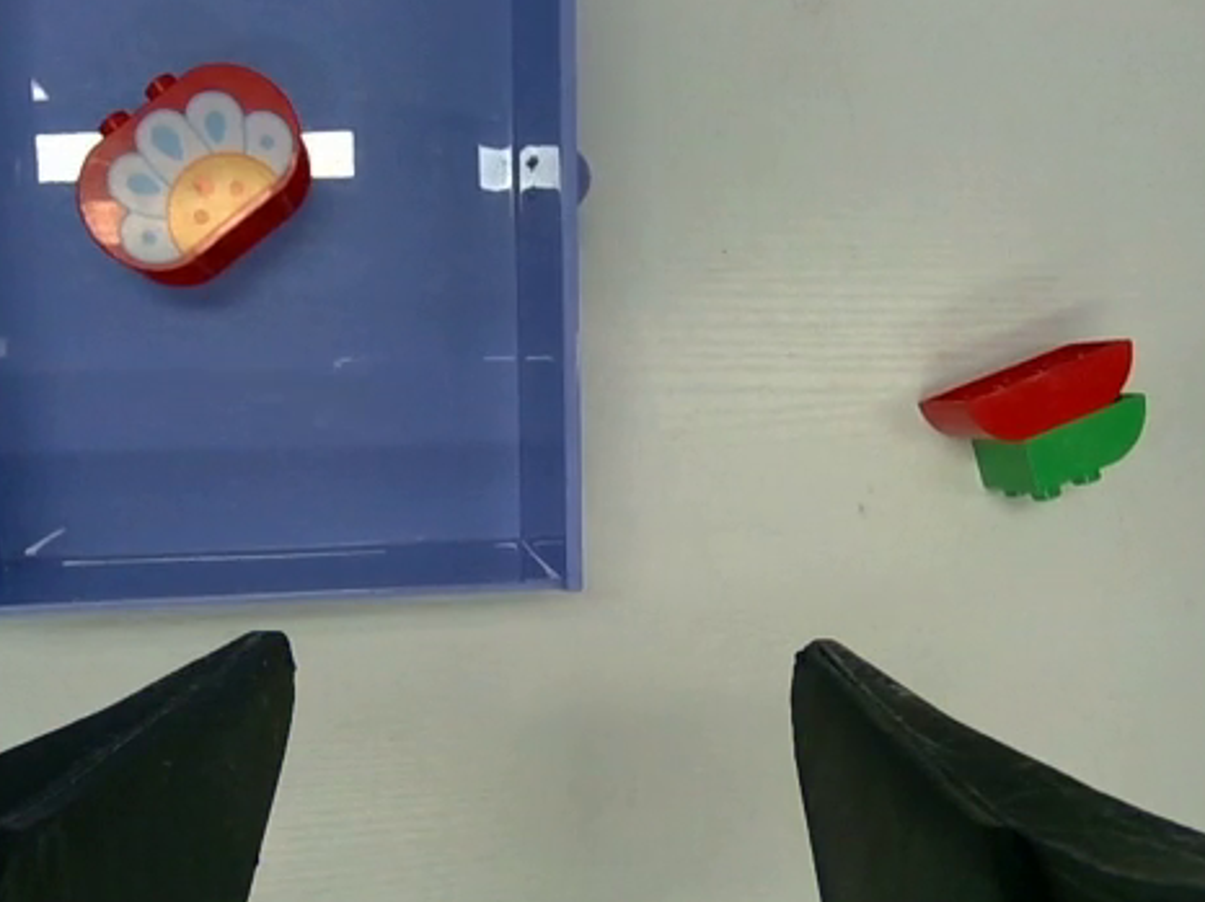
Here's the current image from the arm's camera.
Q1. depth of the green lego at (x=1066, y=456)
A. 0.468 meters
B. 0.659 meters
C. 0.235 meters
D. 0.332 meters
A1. D

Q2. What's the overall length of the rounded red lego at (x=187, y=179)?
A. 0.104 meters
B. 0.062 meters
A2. B

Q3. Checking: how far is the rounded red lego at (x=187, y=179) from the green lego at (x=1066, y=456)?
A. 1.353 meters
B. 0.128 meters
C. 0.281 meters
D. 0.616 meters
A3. C

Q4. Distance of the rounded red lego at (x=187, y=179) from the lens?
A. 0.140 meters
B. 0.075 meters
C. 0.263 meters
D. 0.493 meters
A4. C

